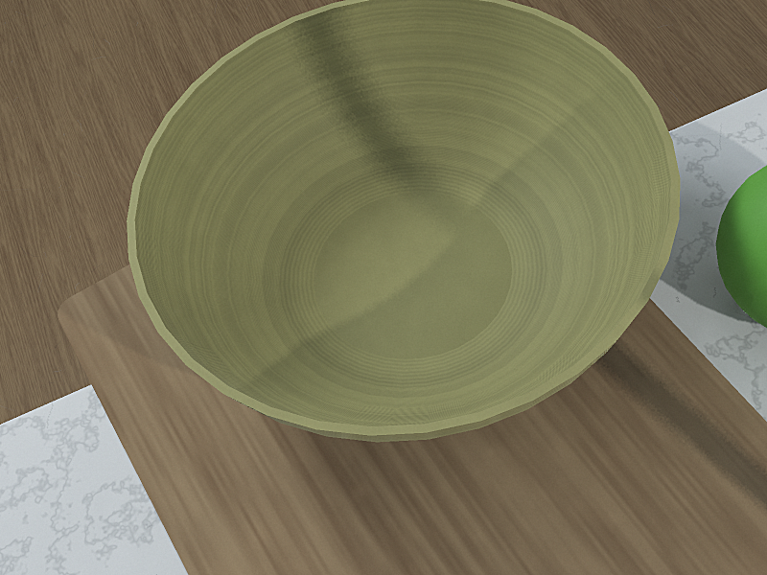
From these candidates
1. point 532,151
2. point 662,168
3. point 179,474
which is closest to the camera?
point 662,168

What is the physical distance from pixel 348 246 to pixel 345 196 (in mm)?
25

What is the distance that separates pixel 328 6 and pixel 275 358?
14.6cm

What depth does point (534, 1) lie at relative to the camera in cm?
137.0

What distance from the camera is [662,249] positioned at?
1.101ft

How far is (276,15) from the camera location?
4.647 ft

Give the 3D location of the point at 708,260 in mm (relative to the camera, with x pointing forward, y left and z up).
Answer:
(405, -129, 11)

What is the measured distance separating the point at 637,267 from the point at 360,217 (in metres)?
0.125

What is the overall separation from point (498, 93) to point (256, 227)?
0.375 ft

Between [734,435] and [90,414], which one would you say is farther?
[90,414]

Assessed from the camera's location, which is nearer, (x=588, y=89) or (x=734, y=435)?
(x=734, y=435)

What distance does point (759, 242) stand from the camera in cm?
34.4

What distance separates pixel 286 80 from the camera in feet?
1.396

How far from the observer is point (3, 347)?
1.176 meters

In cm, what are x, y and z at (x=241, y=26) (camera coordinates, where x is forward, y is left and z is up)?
(141.4, 19.6, 36.0)

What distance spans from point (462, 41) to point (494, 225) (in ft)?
0.253

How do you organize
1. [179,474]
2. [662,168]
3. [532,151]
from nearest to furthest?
1. [662,168]
2. [179,474]
3. [532,151]

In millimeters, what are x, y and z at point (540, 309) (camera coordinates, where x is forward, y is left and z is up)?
(393, -60, -8)

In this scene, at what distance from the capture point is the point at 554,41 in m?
0.401

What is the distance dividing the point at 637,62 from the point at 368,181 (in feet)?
3.090

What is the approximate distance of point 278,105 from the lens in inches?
16.84

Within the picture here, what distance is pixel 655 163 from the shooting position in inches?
14.40
